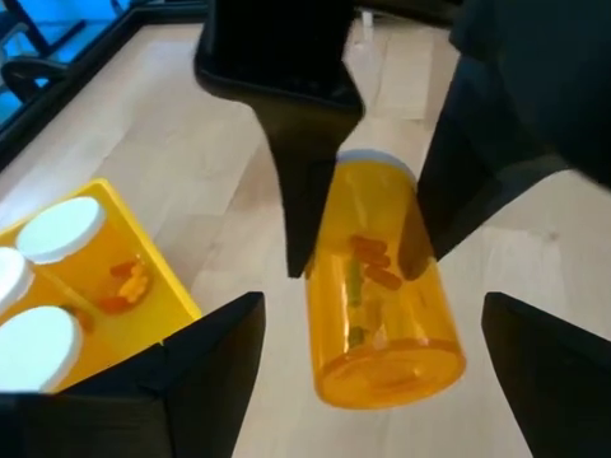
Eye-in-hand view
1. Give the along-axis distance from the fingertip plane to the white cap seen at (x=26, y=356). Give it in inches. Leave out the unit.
2.2
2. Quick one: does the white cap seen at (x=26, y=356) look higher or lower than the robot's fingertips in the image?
lower
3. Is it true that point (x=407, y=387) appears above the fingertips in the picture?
no
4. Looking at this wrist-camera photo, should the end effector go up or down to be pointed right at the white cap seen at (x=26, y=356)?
down
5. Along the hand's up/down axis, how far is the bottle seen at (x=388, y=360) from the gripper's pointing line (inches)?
down by 0.3
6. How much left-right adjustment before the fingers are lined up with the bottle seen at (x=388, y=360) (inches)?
right by 0.1
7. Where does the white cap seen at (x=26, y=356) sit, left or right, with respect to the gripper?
left
